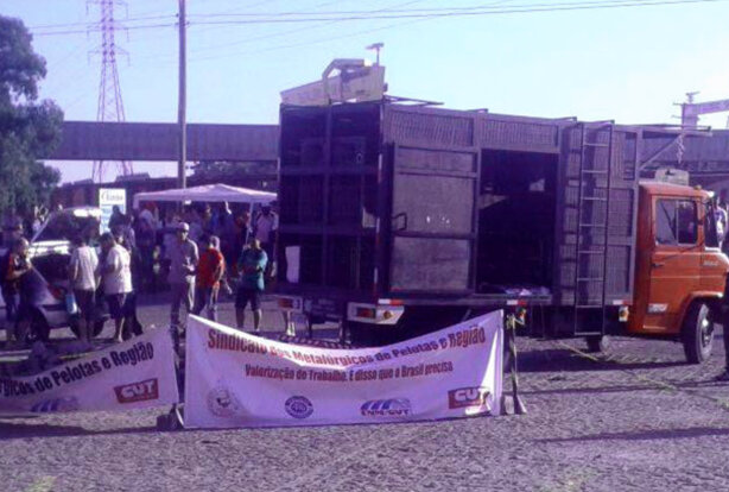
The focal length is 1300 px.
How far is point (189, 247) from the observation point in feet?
66.5

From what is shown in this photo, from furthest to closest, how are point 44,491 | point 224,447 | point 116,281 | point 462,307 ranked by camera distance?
point 116,281, point 462,307, point 224,447, point 44,491

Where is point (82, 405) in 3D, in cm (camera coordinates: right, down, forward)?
(-277, 157, 1264)

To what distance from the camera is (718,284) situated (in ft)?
61.7

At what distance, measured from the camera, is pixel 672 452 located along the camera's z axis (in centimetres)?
1162

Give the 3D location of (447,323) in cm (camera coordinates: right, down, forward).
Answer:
(101, 95, 1598)

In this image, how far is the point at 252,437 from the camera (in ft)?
39.8

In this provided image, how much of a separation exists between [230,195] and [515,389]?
21.2 meters

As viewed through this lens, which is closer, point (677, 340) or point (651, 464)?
point (651, 464)

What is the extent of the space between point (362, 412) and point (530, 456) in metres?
2.26

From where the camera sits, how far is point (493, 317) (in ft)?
44.5

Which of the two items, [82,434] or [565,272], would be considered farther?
[565,272]

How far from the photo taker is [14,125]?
41.7m

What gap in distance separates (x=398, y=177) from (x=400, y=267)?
106 centimetres

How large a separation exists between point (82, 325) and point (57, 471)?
27.9 feet

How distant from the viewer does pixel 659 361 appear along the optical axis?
1901cm

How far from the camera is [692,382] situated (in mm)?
16930

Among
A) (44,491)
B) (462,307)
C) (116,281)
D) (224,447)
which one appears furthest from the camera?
(116,281)

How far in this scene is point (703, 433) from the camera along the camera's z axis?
12.7 meters

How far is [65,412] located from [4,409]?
0.63 metres

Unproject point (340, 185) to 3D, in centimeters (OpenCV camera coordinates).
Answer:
(-30, -72, 1576)

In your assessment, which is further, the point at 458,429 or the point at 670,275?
the point at 670,275

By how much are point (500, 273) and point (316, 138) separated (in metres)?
3.44
